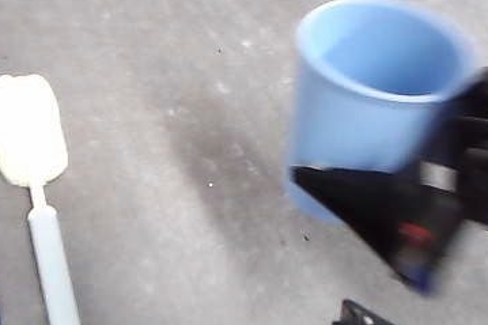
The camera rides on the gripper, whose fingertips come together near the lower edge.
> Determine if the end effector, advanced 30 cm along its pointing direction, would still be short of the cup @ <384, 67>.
No.
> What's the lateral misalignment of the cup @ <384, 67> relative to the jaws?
Right 124 mm.
